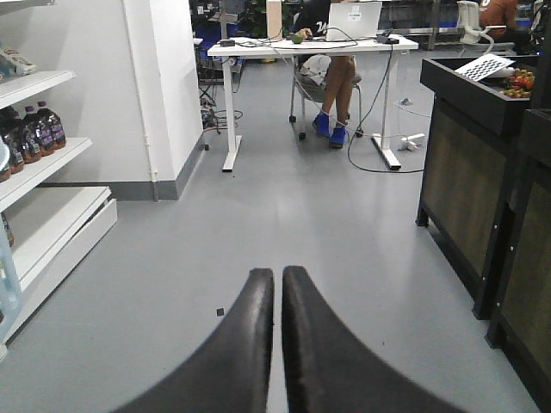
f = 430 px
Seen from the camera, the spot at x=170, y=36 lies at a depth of 2.31 m.
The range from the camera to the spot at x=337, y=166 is 2.75 m.
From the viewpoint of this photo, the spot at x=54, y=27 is 2.02 m away.
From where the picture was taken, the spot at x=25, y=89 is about 1.57 m away.
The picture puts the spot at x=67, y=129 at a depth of 2.23 m.
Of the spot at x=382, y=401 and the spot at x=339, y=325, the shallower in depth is the spot at x=382, y=401.
